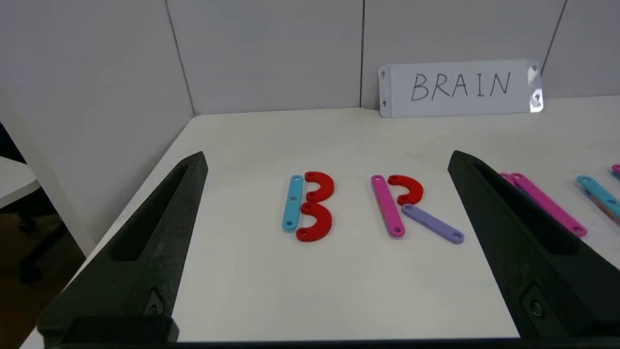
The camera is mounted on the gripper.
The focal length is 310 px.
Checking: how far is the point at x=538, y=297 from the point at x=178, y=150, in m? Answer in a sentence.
The vector from the point at x=538, y=297 to the point at x=178, y=150 has a length of 0.615 m.
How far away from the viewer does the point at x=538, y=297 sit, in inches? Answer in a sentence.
In this image, the depth of the point at x=538, y=297 is roughly 3.0 in.
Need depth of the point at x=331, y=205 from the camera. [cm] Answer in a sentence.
From where the picture was taken, the point at x=331, y=205 is about 44.2 cm away.
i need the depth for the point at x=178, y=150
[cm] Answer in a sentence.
In this image, the depth of the point at x=178, y=150 is roughly 60.4 cm.
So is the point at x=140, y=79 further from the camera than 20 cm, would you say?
Yes
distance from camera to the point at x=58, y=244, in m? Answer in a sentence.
In camera coordinates, the point at x=58, y=244 has a depth of 1.536 m.
